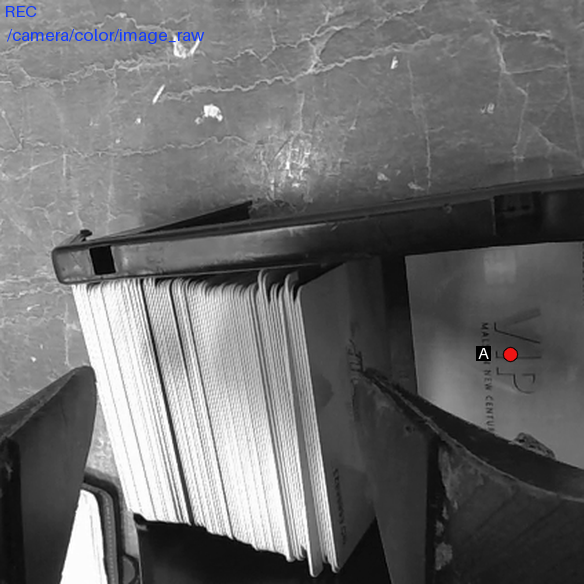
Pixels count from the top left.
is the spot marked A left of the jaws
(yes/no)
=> no
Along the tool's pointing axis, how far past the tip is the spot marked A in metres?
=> 0.011
